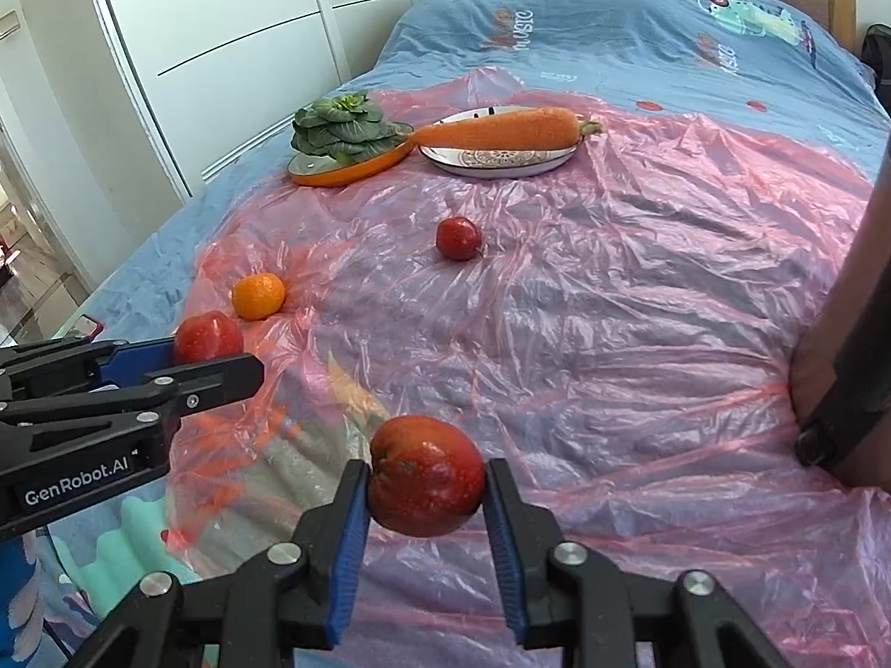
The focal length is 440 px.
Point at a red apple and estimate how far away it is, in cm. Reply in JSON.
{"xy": [428, 472], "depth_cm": 10.2}
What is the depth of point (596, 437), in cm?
21.2
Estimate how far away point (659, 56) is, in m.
0.697
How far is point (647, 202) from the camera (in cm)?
31.7
